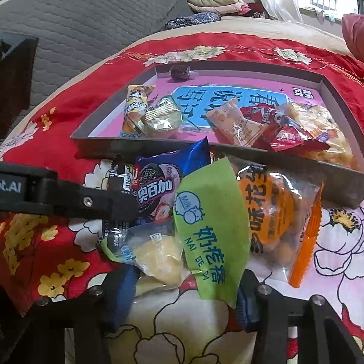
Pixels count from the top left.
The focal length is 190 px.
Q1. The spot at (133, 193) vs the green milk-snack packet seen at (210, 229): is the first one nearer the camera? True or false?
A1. false

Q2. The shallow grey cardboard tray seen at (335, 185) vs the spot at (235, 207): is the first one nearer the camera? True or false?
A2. false

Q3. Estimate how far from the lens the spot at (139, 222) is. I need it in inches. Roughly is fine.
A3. 5in

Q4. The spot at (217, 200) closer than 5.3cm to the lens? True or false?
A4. false

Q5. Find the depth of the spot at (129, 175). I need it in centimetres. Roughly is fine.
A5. 15cm

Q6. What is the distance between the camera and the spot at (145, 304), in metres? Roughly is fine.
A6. 0.10m

